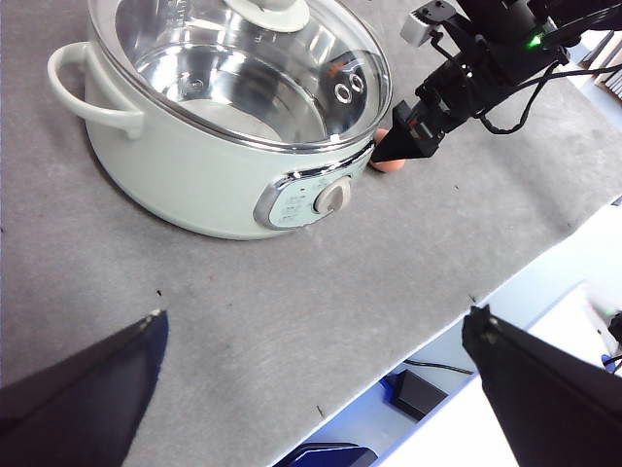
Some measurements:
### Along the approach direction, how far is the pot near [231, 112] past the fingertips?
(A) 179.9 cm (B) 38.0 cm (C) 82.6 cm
(B)

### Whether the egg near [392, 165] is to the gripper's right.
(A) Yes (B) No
(A)

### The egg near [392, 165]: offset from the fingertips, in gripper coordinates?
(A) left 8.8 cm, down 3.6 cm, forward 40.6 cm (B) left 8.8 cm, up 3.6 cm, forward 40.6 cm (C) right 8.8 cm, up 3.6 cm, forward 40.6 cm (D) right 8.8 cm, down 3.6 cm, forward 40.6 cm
(D)

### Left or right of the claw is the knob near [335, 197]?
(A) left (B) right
(B)

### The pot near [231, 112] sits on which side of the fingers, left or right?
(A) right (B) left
(B)

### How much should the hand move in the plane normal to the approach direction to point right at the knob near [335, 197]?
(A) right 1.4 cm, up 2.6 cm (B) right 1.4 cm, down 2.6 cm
(B)

